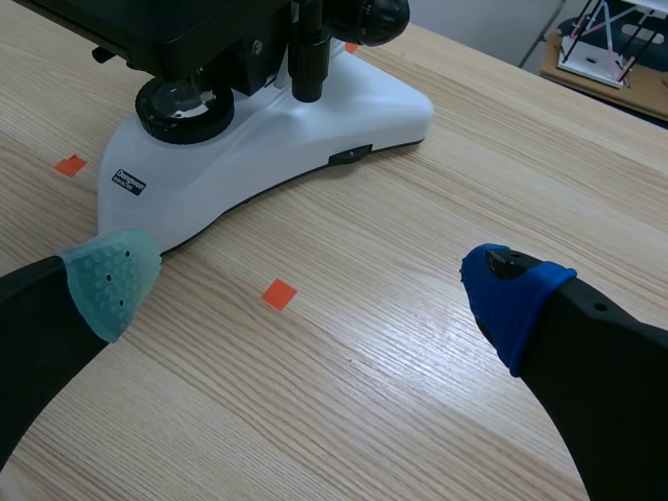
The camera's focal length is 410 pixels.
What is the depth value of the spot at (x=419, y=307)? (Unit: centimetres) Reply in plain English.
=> It's 31.2 centimetres away.
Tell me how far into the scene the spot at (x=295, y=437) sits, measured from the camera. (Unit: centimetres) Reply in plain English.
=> Close to 25.7 centimetres.
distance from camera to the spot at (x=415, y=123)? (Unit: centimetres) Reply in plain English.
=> Somewhere near 37.0 centimetres.
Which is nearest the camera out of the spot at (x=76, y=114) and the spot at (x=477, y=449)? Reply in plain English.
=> The spot at (x=477, y=449) is nearer the lens.
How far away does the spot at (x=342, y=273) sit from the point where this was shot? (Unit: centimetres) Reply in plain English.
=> I'd say 32.0 centimetres.
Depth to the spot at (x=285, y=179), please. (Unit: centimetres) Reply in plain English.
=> Depth: 33.6 centimetres.
